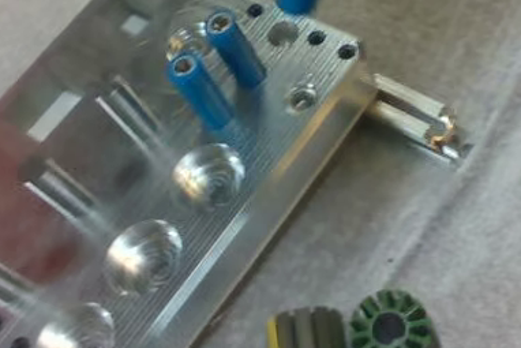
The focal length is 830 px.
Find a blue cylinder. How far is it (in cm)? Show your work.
Position in the image: (228, 40)
Opposite edges: (212, 13), (256, 84)
Span in pixels = √((256 − 212)² + (84 − 13)²) = 84 px
True span ≈ 4.4 cm
Depth = focal length × true span ÷ span in pixels = 830 × 4.4 ÷ 84 = 43.5 cm
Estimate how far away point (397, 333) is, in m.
0.388
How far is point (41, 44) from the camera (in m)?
0.566
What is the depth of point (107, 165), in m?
0.443
